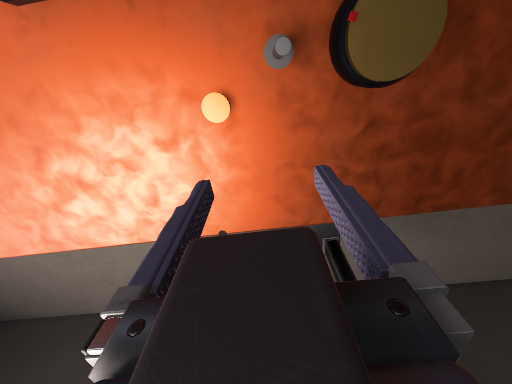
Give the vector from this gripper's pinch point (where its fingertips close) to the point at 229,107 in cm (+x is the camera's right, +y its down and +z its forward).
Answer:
(-6.1, -16.9, 27.6)

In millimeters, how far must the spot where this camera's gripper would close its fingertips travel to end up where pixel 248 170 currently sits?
360

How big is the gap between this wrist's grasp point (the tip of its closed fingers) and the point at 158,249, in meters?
0.092

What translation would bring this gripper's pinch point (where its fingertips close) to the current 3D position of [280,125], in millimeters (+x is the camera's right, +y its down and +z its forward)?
(49, -140, 304)

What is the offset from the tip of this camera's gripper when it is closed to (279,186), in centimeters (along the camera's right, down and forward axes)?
(5.5, -0.6, 37.6)

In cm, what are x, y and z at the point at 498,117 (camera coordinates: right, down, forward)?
(52.5, -16.1, 46.0)

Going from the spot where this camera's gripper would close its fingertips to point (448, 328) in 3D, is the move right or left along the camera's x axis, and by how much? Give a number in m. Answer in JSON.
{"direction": "right", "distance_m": 0.045}

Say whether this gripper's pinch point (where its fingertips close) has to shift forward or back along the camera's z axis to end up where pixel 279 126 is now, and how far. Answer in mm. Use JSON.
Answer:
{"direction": "forward", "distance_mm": 305}

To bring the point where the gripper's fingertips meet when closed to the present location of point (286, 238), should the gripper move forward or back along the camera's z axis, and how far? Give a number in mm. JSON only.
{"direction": "back", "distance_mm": 122}

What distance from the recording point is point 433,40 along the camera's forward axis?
341 millimetres

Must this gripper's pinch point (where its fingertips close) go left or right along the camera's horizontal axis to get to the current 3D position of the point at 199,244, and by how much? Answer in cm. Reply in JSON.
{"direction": "left", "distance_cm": 1.8}

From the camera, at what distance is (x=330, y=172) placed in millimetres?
146

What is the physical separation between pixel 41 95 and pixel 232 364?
0.656m

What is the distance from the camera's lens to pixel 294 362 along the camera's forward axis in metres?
0.027

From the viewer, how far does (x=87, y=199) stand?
569mm

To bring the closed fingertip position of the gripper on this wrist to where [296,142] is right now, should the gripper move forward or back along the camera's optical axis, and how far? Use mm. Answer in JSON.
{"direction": "forward", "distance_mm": 322}

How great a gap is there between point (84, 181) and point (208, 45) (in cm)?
45.2

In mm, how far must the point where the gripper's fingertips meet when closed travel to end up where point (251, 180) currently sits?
370

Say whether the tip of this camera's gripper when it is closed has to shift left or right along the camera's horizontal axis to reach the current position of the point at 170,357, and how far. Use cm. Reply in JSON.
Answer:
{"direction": "left", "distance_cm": 1.7}

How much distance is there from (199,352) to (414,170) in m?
0.635
